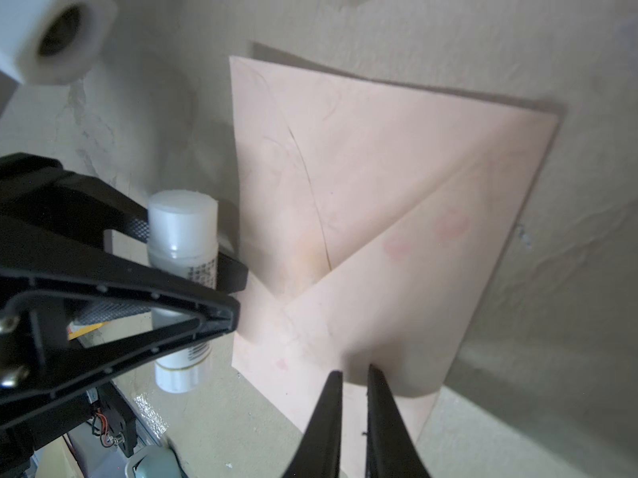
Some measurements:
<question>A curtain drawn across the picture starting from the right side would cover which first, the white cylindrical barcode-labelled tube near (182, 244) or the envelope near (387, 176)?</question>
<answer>the envelope</answer>
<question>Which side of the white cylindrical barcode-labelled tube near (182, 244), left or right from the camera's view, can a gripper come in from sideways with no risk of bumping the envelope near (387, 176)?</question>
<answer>left</answer>
